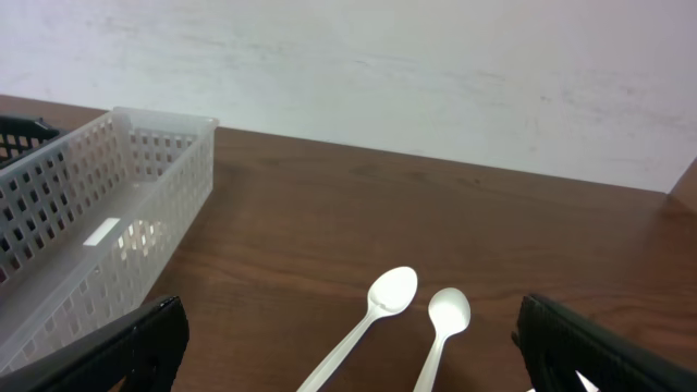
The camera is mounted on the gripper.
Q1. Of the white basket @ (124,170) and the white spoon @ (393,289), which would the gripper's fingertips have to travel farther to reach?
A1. the white basket

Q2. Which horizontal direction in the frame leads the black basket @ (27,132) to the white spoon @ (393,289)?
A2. right

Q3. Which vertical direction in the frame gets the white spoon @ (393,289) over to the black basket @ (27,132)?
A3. up

